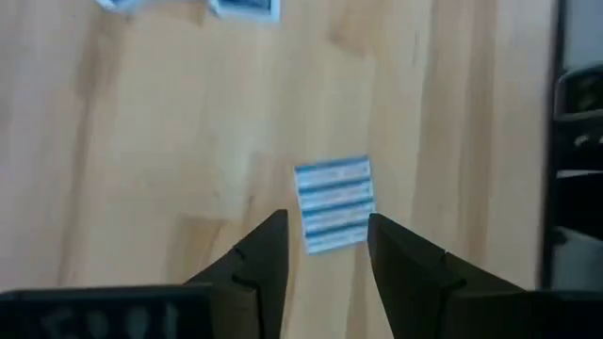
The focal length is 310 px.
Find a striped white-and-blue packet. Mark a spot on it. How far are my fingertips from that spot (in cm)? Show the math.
Where the fingertips would meet: at (332, 225), depth ≈ 11.0 cm
Striped white-and-blue packet: at (334, 183), depth ≈ 22.6 cm
Forward = object depth - fingertip depth = 22.6 - 11.0 = 11.6 cm
Right of the fingertips ≈ 1.2 cm
Down from the fingertips ≈ -1.1 cm
Distance = √(forward² + right² + down²) = √(11.6² + 1.2² + (-1.1)²) = 11.7 cm
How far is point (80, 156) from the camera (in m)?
0.183
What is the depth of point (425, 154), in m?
0.251
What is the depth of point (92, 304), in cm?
3.5
